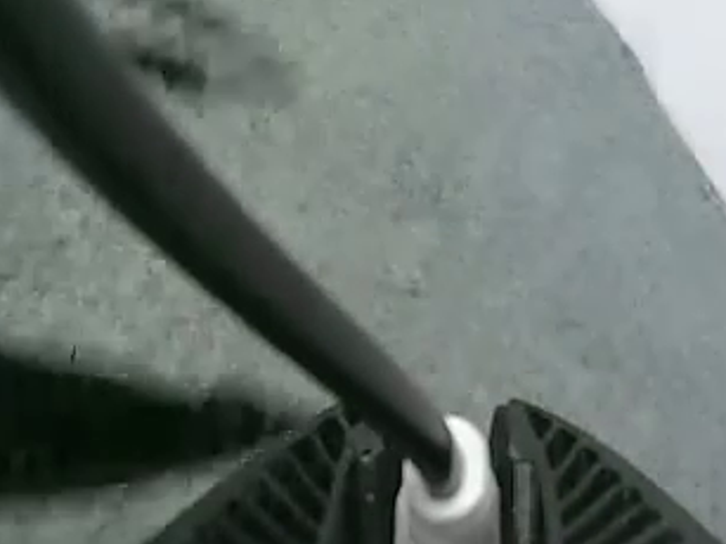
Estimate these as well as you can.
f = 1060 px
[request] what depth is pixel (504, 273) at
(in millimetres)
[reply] About 425 mm.
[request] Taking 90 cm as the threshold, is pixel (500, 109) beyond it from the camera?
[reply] no
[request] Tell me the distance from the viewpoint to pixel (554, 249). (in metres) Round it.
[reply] Roughly 0.44 m from the viewpoint.
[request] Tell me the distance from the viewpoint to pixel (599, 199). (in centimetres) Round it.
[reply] Pixel (599, 199) sits about 47 cm away.
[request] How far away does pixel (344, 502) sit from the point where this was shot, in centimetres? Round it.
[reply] Looks like 11 cm.
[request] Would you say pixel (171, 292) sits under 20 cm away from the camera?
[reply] no
